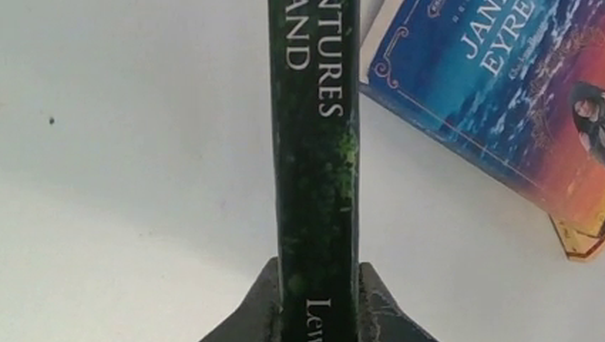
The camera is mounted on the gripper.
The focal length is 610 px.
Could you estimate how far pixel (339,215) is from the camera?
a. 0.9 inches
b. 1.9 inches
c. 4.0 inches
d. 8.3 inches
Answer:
c. 4.0 inches
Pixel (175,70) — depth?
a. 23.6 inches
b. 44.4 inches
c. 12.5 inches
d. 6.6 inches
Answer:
c. 12.5 inches
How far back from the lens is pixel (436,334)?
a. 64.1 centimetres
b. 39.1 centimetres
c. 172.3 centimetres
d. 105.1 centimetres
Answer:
b. 39.1 centimetres
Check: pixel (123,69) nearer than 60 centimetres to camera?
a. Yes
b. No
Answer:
a. Yes
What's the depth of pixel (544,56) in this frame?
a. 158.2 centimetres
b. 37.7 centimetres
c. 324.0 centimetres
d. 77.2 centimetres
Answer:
b. 37.7 centimetres
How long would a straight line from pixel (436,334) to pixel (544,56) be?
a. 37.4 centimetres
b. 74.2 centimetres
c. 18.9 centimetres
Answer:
c. 18.9 centimetres
